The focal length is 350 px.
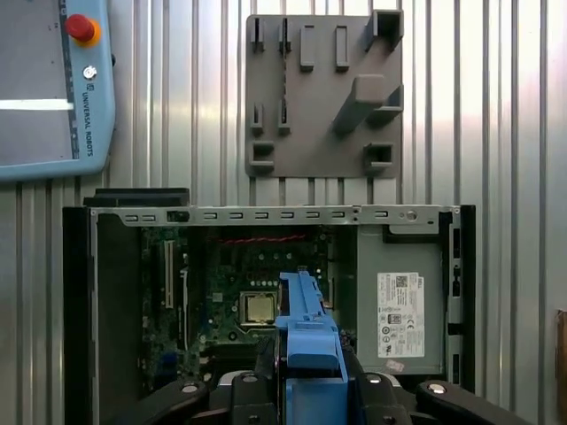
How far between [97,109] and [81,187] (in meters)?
0.110

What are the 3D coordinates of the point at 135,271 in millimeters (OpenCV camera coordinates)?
(-186, 69, 440)

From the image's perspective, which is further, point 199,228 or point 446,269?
point 199,228

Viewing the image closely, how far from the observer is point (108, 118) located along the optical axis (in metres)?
0.431

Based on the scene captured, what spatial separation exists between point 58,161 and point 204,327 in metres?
0.279

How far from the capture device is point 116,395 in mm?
360

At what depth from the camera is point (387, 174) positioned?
471 millimetres

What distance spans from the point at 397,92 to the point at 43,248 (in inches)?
20.08

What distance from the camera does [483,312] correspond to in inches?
18.70

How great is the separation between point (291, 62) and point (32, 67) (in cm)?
32.8

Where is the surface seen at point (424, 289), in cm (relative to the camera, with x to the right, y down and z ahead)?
(12.8, 6.6, 31.7)

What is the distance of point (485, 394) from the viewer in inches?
18.71

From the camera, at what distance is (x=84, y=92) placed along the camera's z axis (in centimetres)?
43.0

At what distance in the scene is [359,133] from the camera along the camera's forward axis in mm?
467

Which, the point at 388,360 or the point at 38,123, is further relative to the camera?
the point at 38,123

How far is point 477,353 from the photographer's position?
0.475m

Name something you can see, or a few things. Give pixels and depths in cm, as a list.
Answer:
- processor socket (260, 308): 45.3 cm
- teach pendant (53, 89): 43.7 cm
- motherboard (231, 291): 45.6 cm
- grey power-supply box (400, 301): 31.8 cm
- disk (306, 323): 14.6 cm

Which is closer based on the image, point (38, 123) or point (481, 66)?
point (38, 123)
